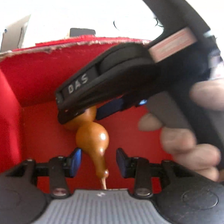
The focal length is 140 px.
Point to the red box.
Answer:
(3, 108)

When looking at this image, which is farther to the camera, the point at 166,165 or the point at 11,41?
the point at 11,41

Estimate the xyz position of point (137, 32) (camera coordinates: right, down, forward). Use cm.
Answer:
(8.8, -26.3, 41.0)

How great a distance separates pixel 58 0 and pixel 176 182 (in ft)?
1.942

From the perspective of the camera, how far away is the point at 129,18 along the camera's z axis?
0.446 m

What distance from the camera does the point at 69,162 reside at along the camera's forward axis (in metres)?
0.098

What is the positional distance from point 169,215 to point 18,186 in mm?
72

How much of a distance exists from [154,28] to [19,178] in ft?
1.940

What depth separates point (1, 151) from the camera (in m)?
0.100

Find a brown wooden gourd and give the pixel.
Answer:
(92, 138)

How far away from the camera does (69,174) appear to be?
0.306 ft

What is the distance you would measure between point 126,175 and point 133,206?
52 mm

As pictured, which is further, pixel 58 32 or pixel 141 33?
pixel 141 33

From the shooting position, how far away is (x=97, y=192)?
0.059m

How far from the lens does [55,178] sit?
2.72 inches

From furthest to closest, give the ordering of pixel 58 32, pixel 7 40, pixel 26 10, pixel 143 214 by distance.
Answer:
1. pixel 7 40
2. pixel 26 10
3. pixel 58 32
4. pixel 143 214

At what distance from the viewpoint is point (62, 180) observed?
0.223 feet

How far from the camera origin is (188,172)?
0.075m

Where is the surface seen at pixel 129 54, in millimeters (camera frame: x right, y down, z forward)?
(13, -40, 92)
